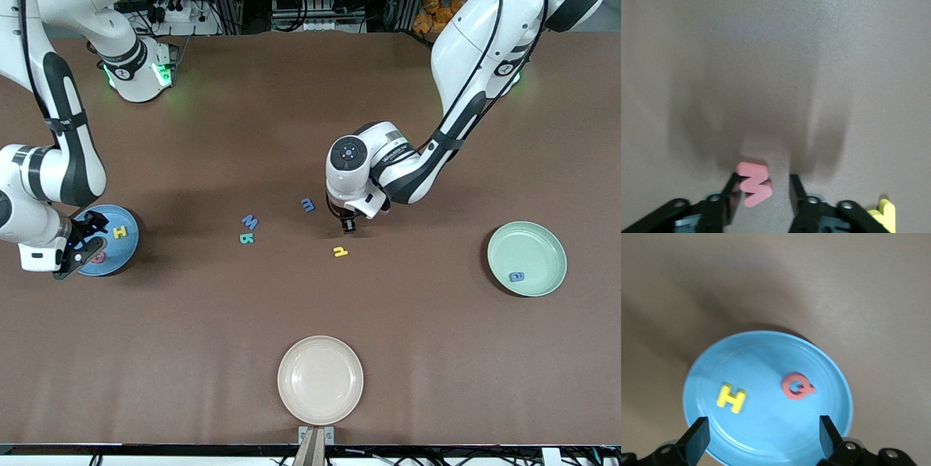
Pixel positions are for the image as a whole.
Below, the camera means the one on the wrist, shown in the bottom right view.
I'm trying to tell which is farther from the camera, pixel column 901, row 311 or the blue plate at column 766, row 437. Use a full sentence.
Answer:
Comparing the blue plate at column 766, row 437 and pixel column 901, row 311, the more distant object is the blue plate at column 766, row 437.
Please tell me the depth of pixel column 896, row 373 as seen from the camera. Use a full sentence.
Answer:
Along the camera's viewing axis, pixel column 896, row 373 is 22.2 centimetres out.
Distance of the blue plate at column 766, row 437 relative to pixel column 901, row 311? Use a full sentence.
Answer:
Between pixel column 901, row 311 and the blue plate at column 766, row 437, the distance is 22.4 centimetres.
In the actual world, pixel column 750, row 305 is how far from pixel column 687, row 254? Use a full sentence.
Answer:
A string stretched from pixel column 750, row 305 to pixel column 687, row 254 would measure 8.4 centimetres.
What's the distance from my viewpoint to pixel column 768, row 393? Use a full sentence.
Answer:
The range from the camera to pixel column 768, row 393 is 23.3 centimetres.
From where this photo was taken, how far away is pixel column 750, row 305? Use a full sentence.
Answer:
The distance between the lens and pixel column 750, row 305 is 20.8 centimetres.
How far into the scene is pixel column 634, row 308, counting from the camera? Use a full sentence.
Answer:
Seen from the camera, pixel column 634, row 308 lies at a depth of 21.6 centimetres.
